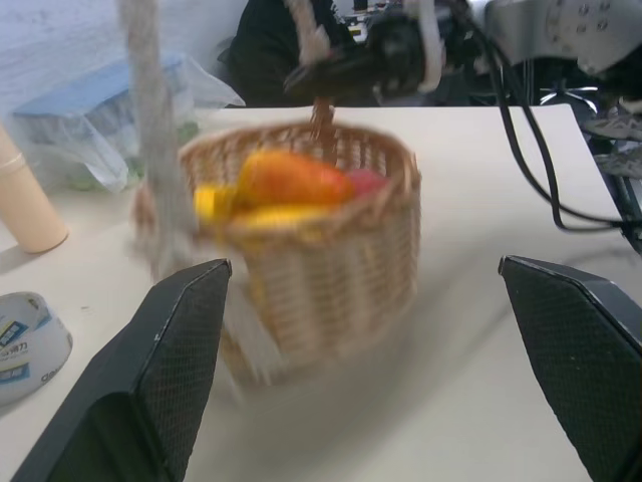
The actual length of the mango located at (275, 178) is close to 86 millimetres.
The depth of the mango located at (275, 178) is 294 millimetres.
